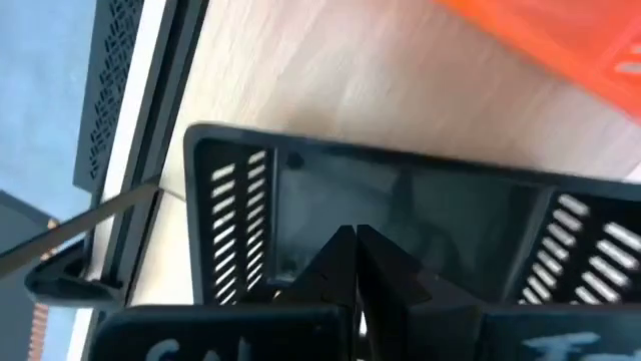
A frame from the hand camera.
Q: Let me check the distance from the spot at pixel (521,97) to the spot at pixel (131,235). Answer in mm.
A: 272 mm
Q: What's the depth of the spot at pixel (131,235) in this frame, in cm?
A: 24.1 cm
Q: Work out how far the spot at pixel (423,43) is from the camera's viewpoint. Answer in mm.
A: 171 mm
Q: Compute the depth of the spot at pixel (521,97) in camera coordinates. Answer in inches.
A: 6.8 in
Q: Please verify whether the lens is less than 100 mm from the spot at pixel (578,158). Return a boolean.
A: false
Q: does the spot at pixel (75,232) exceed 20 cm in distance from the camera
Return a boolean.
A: false
